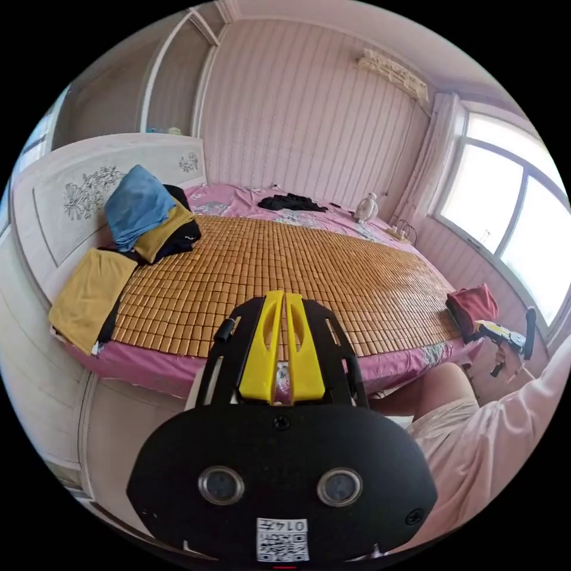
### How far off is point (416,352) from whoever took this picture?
approx. 21.0 inches

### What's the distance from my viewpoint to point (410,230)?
approx. 84.3 inches

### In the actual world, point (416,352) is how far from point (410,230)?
approx. 97.5 inches

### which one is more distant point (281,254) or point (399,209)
point (399,209)

